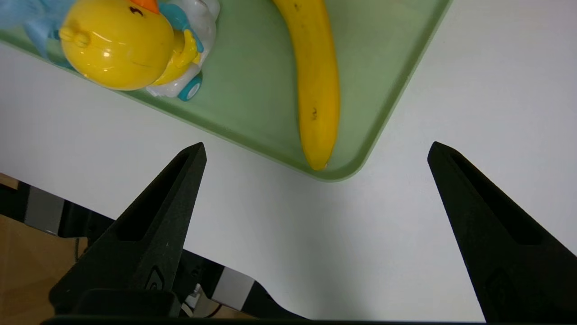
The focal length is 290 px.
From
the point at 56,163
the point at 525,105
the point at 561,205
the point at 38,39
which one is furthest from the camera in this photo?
the point at 56,163

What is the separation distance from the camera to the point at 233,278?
0.328 metres

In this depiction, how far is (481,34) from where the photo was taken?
0.236 meters

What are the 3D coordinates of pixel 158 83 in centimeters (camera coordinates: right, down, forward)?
(-10.1, -6.2, 22.1)

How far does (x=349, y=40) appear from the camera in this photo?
24.3 centimetres

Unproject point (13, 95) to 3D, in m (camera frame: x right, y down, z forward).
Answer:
(-0.271, -0.067, 0.283)

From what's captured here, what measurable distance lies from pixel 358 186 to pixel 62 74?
0.983 ft

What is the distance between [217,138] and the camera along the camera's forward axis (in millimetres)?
280

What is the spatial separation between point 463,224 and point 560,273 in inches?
1.13

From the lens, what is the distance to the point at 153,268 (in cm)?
7.4

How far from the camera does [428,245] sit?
29.5cm

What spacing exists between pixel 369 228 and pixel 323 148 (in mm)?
107

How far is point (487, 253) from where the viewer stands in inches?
3.14

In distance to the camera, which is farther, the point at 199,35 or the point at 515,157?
the point at 515,157

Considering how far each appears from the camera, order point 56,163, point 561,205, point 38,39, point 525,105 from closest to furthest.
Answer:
point 38,39 < point 525,105 < point 561,205 < point 56,163

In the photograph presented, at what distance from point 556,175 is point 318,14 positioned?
10.17 inches

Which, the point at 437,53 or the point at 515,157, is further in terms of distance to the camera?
the point at 515,157

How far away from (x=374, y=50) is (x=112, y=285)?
0.244 meters

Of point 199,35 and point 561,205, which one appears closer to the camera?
point 199,35

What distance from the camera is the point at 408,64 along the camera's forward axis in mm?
245

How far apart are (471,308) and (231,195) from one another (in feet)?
0.937

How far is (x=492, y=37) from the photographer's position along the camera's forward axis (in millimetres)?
236

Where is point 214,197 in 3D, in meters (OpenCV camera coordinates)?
(-0.078, 0.034, 0.300)
